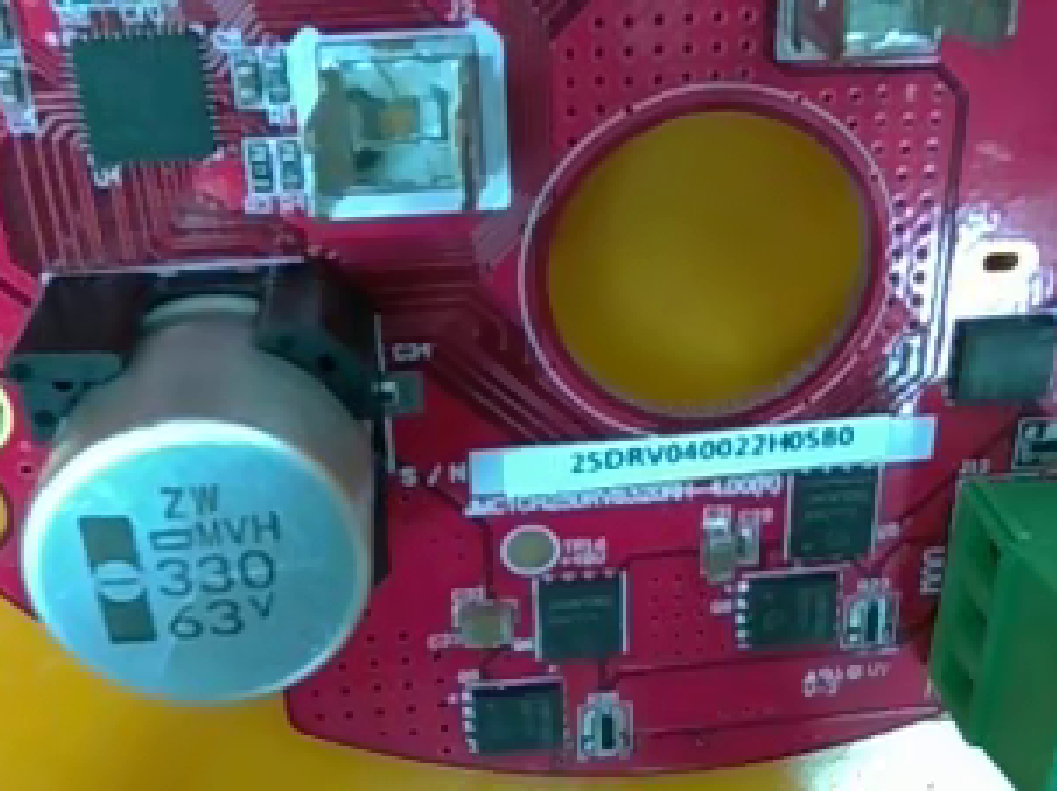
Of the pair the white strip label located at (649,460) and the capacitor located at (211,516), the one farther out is the white strip label.
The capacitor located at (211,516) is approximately 1.6 centimeters in width.
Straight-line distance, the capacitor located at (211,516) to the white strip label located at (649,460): 2.9 centimeters.
